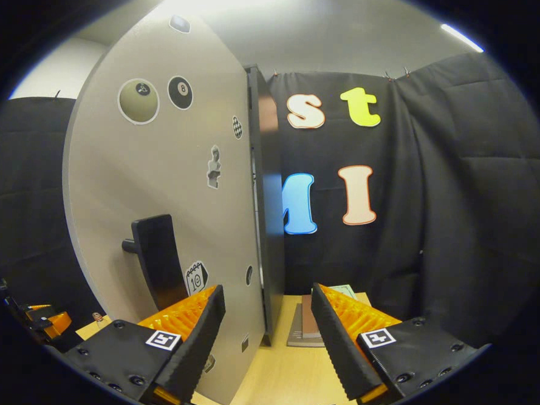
Input: Checking: how far is pixel (x=276, y=104) from my camera right now? Use inches. Number only.
Output: 33
Input: Checking: how far is pixel (x=239, y=139) from my camera right now? Use inches. Number only.
Output: 12
Input: Checking: how far is pixel (x=357, y=115) from my camera right now? Use inches. Number only.
Output: 32
Input: Checking: how far is pixel (x=313, y=168) from my camera right now? Use inches. Number only.
Output: 33
